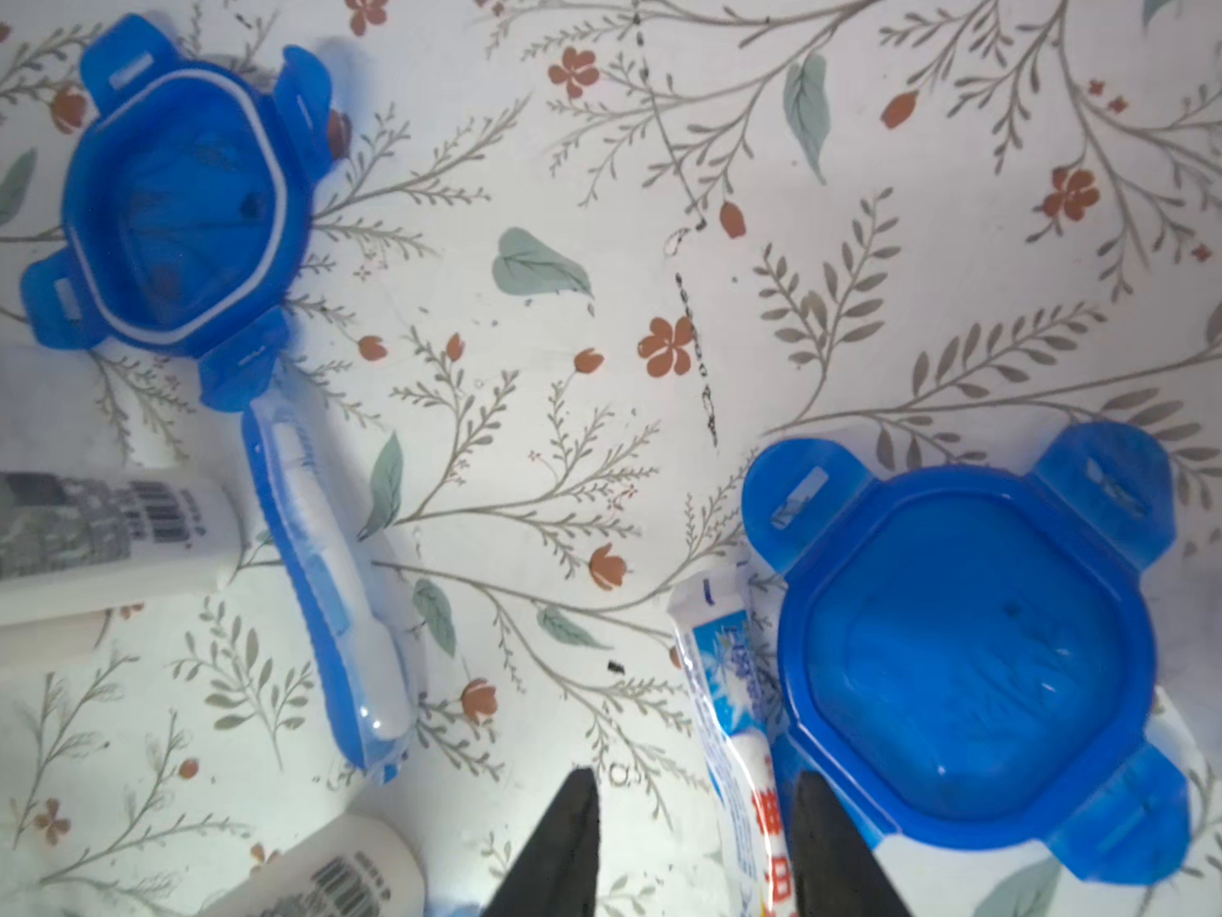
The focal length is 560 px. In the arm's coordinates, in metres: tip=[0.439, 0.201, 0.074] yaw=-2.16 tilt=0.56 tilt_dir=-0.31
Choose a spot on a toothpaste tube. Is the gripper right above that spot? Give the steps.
Toothpaste tube: at (710, 610)
Where the gripper would land: (725, 730)
Gap right in the picture ≈ -0.004 m
Gap up in the picture ≈ 0.025 m
Picture right, in the arm's axes = (cos(yaw), sin(yaw)) = (cos(-2.16), sin(-2.16)) = (-0.556, -0.831)
Picture up, in the arm's axes = (-sin(yaw), cos(yaw)) = (0.831, -0.556)
Move = gap right × picture right + gap up × picture up = -0.004 × (-0.556, -0.831) + 0.025 × (0.831, -0.556) = (0.023, -0.011) m
Goal = tip + move = (0.439, 0.201) + (0.023, -0.011) = (0.462, 0.190) m
Length of the move = √(0.023² + (-0.011)²) = 0.025 m
Lined up (within 0.02 m)? 0.025 ≥ 0.02, so no
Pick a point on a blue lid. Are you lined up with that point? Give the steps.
Blue lid: at (964, 625)
Where the gripper would land: (725, 730)
Gap right in the picture ≈ 0.058 m
Gap up in the picture ≈ 0.022 m
Picture right, in the arm's axes = (cos(yaw), sin(yaw)) = (cos(-2.16), sin(-2.16)) = (-0.556, -0.831)
Picture up, in the arm's axes = (-sin(yaw), cos(yaw)) = (0.831, -0.556)
Move = gap right × picture right + gap up × picture up = 0.058 × (-0.556, -0.831) + 0.022 × (0.831, -0.556) = (-0.014, -0.060) m
Goal = tip + move = (0.439, 0.201) + (-0.014, -0.060) = (0.425, 0.141) m
Length of the move = √((-0.014)² + (-0.060)²) = 0.062 m
Lined up (within 0.02 m)? 0.062 ≥ 0.02, so no
